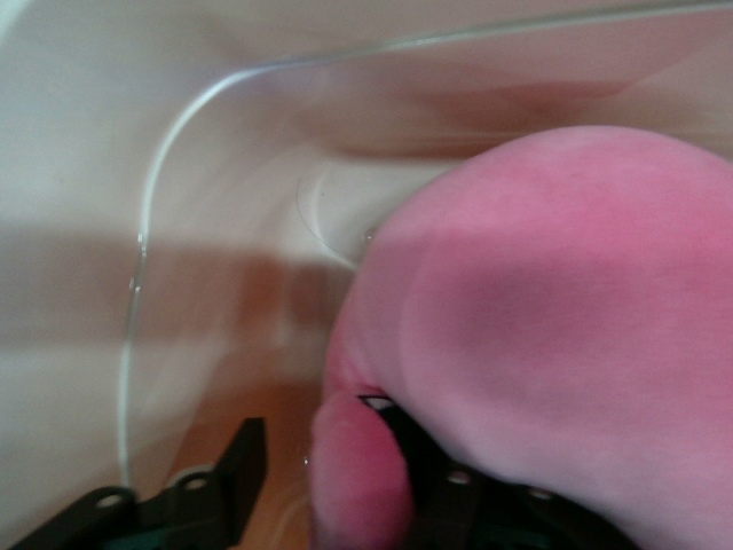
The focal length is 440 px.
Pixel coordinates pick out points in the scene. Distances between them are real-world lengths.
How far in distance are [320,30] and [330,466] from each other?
105 millimetres

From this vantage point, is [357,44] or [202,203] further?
[202,203]

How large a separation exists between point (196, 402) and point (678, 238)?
16.4 centimetres

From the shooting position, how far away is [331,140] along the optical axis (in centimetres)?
18.8

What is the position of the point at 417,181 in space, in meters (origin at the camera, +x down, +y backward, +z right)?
(-0.044, -0.203, 0.022)

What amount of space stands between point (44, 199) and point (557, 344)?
131mm

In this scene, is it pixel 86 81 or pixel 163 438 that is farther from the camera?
pixel 163 438

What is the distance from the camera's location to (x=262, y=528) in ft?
0.636

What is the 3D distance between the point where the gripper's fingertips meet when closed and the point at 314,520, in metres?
0.060

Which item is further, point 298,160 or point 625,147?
point 298,160

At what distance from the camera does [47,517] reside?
0.116m

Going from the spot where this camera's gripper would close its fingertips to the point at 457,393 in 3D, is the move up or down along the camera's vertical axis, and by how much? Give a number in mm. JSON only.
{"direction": "up", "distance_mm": 28}

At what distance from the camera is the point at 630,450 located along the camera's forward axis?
99 mm

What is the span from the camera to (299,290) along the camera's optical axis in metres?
0.216

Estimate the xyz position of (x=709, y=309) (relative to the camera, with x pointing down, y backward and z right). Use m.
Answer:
(0.008, -0.101, 0.078)

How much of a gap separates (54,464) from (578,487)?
0.133 meters

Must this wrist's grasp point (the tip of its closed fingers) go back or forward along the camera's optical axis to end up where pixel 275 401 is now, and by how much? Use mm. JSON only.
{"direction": "forward", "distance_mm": 49}

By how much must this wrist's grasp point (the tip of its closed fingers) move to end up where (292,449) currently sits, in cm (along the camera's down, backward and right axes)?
(2.5, -5.3, -2.7)

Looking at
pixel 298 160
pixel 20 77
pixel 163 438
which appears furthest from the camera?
pixel 298 160

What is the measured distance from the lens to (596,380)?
106 millimetres

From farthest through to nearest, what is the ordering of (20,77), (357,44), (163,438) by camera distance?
(163,438) → (357,44) → (20,77)

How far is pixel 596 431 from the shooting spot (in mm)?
103

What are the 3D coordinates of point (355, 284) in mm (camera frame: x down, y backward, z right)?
(3, -148, -5)

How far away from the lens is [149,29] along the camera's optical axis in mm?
97

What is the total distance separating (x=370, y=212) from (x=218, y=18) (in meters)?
0.120

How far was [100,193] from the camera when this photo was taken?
0.118 meters

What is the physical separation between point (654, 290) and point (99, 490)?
143 millimetres
